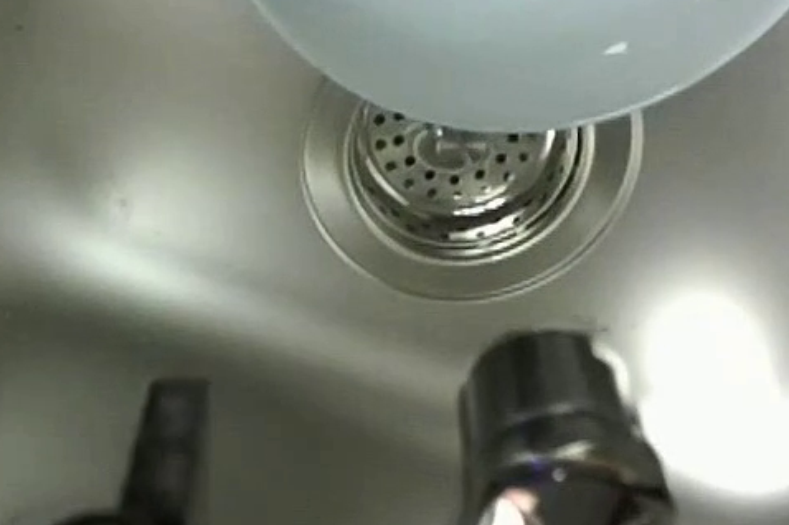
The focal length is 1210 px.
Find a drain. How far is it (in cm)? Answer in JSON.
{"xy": [461, 213], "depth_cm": 45.4}
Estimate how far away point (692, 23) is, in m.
0.36
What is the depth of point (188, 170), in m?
0.44
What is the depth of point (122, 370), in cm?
44.1
